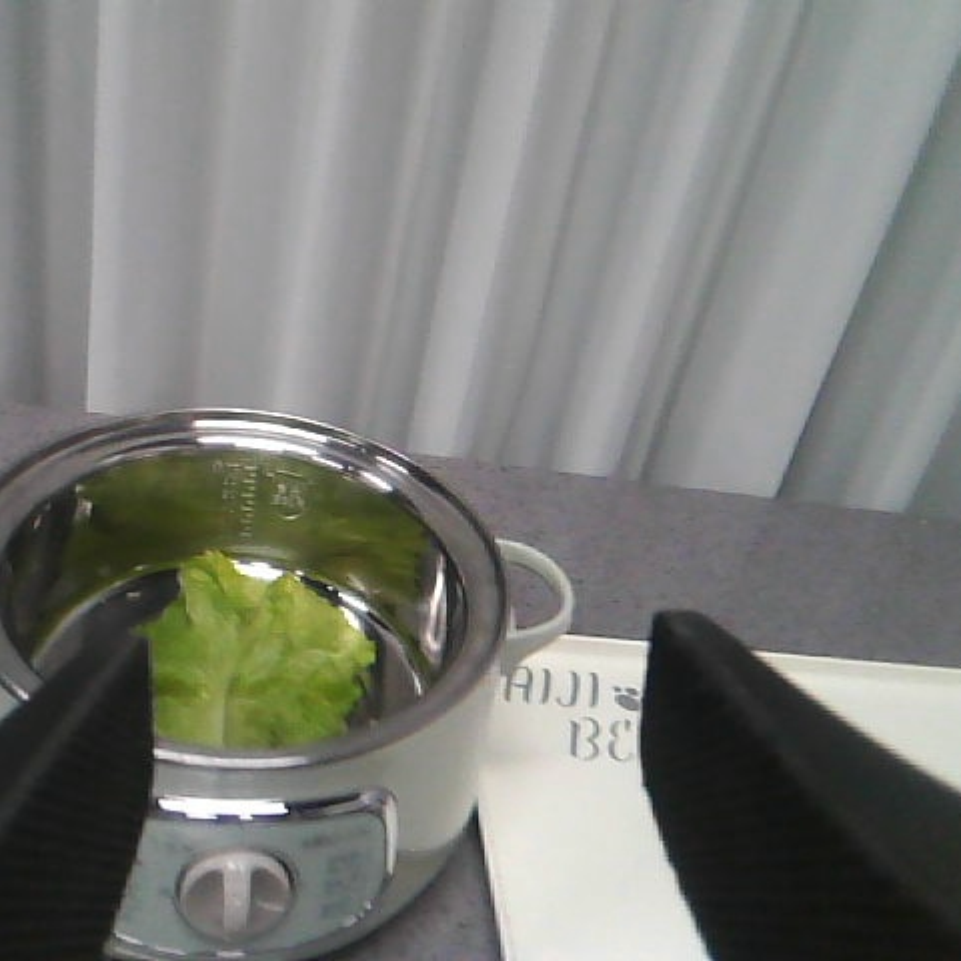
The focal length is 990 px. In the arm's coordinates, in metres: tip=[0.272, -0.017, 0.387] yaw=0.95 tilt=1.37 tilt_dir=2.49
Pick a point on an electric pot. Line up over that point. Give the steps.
Electric pot: at (283, 851)
Spot straight below the gripper: below the image
Gap right in the image ≈ 0.001 m
Gap up in the image ≈ 0.129 m
Image right, in the arm's axes = (cos(yaw), sin(yaw)) = (cos(0.95), sin(0.95)) = (0.582, 0.813)
Image up, in the arm's axes = (-sin(yaw), cos(yaw)) = (-0.813, 0.582)
Move = gap right * image right + gap up * image up = 0.001 * (0.582, 0.813) + 0.129 * (-0.813, 0.582) = (-0.104, 0.076) m
Goal = tip + move = (0.272, -0.017) + (-0.104, 0.076) = (0.168, 0.059) m
Distance to move = sqrt((-0.104)^2 + 0.076^2) = 0.129 m
Lined up already (within 0.02 m)? 0.129 >= 0.02, so no
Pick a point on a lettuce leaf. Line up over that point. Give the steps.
Lettuce leaf: at (261, 665)
Spot straight below the gripper: below the image
Gap right in the image ≈ -0.014 m
Gap up in the image ≈ 0.242 m
Image right, in the arm's axes = (cos(yaw), sin(yaw)) = (cos(0.95), sin(0.95)) = (0.582, 0.813)
Image up, in the arm's axes = (-sin(yaw), cos(yaw)) = (-0.813, 0.582)
Move = gap right * image right + gap up * image up = -0.014 * (0.582, 0.813) + 0.242 * (-0.813, 0.582) = (-0.205, 0.129) m
Goal = tip + move = (0.272, -0.017) + (-0.205, 0.129) = (0.067, 0.112) m
Distance to move = sqrt((-0.205)^2 + 0.129^2) = 0.242 m
Lined up already (within 0.02 m)? 0.242 >= 0.02, so no
